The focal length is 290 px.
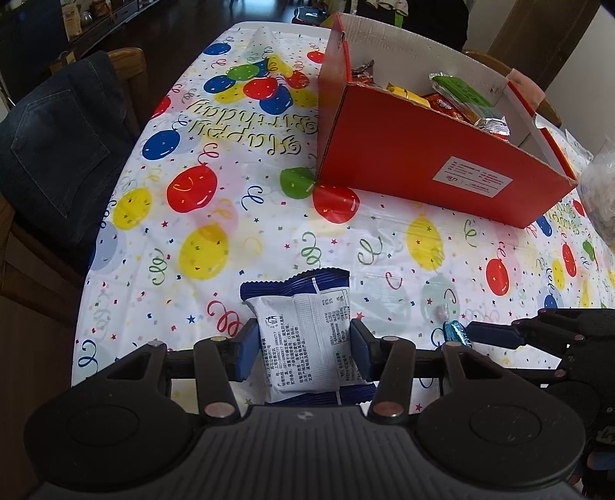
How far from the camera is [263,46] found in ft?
1.153

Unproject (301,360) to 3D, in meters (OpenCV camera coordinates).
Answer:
(-0.002, 0.055, 0.144)

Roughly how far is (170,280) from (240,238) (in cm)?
6.5

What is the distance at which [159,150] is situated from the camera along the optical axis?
0.250m

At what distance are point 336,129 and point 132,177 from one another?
0.629 ft

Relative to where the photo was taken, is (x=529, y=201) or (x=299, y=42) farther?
(x=299, y=42)

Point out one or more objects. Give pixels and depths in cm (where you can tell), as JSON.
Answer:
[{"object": "clear plastic bag", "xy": [600, 192]}, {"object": "red cardboard box", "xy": [423, 154], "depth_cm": 21.0}]

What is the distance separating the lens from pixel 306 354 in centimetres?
14.5

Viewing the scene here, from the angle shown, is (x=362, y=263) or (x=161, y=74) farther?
(x=161, y=74)

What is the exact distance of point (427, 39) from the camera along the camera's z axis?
0.275 meters

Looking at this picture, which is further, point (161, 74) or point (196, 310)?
point (161, 74)

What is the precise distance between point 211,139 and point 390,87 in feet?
0.660

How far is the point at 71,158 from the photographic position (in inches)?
11.77

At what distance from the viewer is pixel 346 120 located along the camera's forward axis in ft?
0.630

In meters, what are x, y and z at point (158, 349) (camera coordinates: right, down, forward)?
(-0.051, 0.033, 0.088)

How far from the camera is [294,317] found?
152 millimetres

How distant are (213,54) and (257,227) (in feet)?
1.080

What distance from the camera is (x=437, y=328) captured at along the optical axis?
219 mm
